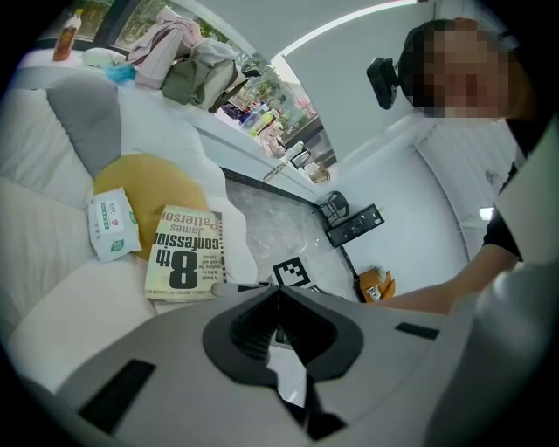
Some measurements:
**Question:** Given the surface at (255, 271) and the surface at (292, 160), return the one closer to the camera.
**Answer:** The surface at (255, 271) is closer.

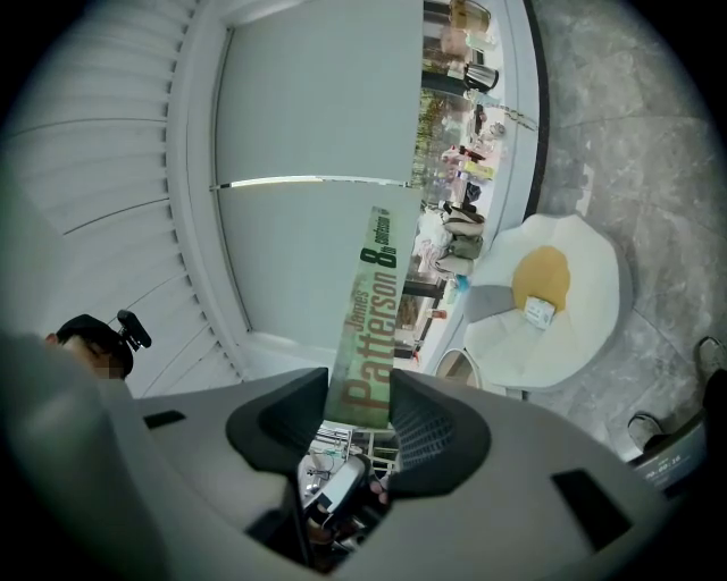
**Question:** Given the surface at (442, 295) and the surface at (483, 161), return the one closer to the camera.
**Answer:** The surface at (483, 161) is closer.

